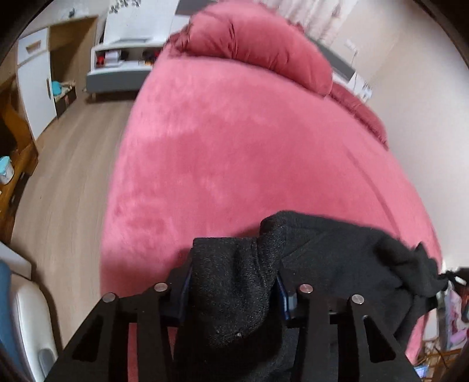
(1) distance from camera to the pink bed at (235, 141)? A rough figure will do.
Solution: 26 cm.
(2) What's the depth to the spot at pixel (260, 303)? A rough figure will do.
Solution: 8 cm.
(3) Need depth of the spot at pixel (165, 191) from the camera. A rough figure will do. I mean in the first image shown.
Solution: 18 cm.
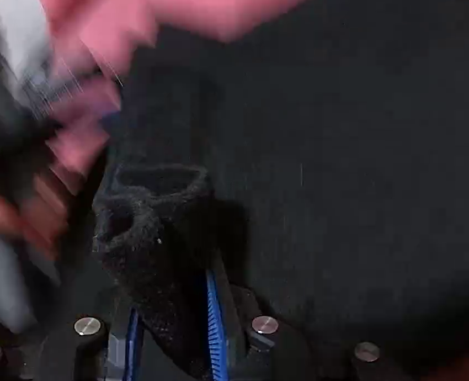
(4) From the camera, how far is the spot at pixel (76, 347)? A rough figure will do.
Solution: 7 cm.
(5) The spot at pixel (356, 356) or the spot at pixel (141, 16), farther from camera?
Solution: The spot at pixel (141, 16).
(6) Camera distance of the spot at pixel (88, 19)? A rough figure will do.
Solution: 84 cm.
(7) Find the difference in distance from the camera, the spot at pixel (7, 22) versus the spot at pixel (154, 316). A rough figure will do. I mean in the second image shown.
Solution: 131 cm.
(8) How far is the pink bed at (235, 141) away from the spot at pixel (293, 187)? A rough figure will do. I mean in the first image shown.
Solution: 11 cm.
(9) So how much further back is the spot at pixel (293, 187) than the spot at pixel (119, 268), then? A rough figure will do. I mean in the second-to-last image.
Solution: 11 cm.
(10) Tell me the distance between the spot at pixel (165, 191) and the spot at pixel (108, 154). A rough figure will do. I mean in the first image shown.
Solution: 78 cm.
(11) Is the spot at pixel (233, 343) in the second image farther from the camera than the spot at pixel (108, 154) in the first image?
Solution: No.
